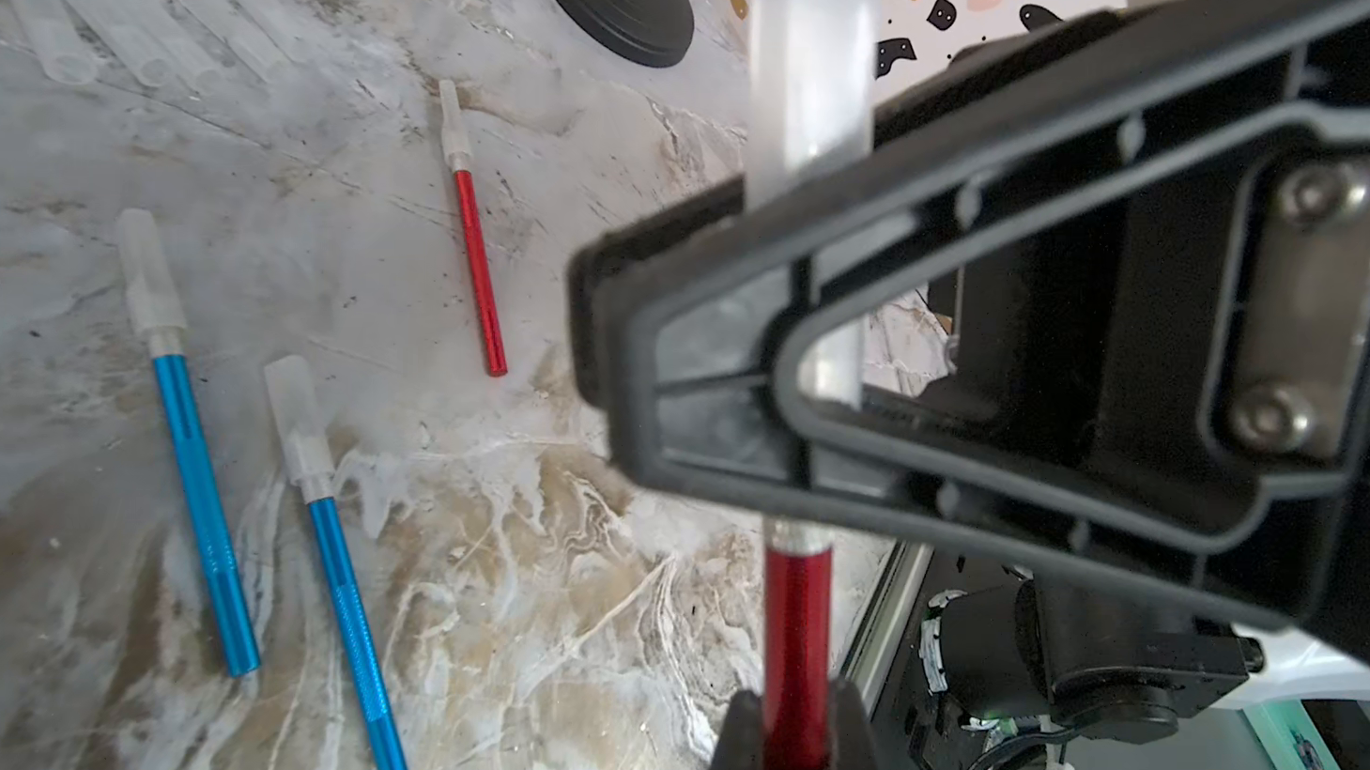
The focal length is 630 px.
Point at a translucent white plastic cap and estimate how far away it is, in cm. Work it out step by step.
Location: (288, 374)
Endpoints: (284, 358), (318, 499)
Span in pixels = √((318 − 284)² + (499 − 358)²) = 145 px
Actual span ≈ 4.7 cm
Distance = focal length × actual span ÷ span in pixels = 630 × 4.7 ÷ 145 = 20.4 cm
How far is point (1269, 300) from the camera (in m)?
0.068
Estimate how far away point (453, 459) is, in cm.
24.6
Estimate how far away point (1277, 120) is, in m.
0.058
